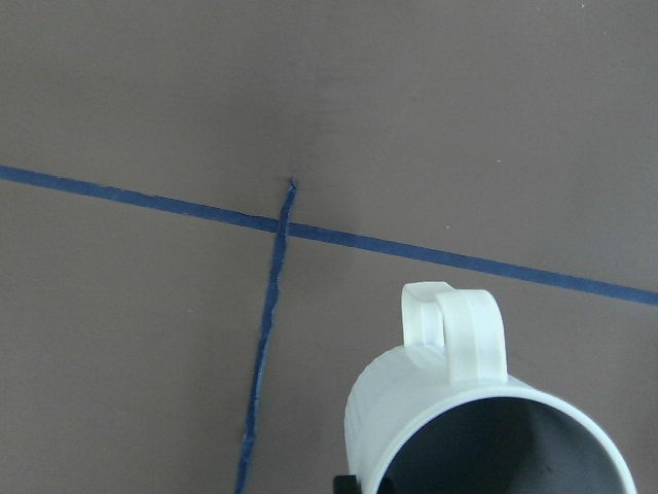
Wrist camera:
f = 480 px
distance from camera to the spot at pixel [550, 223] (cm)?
35.7 cm.
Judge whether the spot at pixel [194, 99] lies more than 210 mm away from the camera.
Yes.
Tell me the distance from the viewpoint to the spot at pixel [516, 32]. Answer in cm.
34.6 cm.
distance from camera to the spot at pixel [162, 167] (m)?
0.351 m.
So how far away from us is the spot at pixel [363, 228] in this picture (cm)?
35.6 cm.
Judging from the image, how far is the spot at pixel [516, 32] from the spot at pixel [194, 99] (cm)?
23.8 cm.
